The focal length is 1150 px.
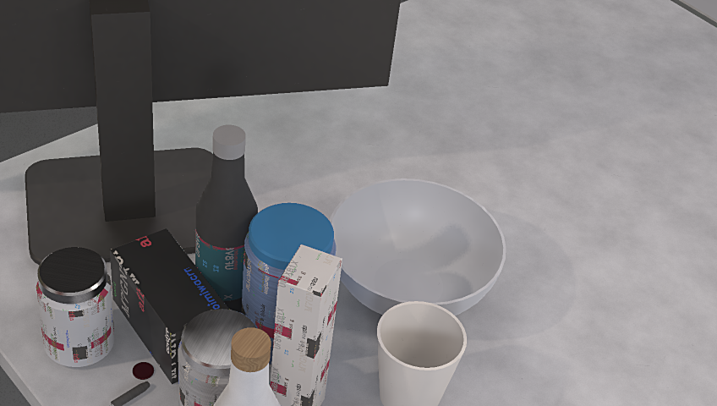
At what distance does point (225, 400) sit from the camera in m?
0.905

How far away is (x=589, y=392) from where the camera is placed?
1166 millimetres

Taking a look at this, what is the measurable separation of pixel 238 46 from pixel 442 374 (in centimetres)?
39.5

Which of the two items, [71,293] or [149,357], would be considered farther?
[149,357]

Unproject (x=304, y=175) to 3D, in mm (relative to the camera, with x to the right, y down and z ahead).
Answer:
(-64, -33, 1367)

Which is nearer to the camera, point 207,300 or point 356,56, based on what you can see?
point 207,300

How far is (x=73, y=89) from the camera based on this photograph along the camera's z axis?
1.165 metres

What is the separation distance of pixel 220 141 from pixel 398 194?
0.967 ft

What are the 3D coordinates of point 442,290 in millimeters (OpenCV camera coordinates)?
(91, 95, 1244)

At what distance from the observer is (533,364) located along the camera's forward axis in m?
1.186

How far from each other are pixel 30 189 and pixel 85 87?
183mm

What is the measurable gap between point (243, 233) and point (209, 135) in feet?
1.094

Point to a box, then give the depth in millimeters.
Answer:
(304, 327), 992 millimeters

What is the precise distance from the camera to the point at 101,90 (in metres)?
1.142

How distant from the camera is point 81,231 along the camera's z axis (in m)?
1.248

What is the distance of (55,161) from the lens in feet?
4.353

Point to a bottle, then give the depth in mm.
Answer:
[225, 217], 1082 mm

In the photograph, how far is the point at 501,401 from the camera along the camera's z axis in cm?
114.6

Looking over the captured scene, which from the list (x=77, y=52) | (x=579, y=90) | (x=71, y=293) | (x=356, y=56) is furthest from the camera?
(x=579, y=90)

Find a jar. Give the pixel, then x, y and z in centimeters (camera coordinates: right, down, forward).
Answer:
(75, 306), at (-26.2, 9.6, 106.3)

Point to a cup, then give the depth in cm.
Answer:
[418, 347], 113.8 cm
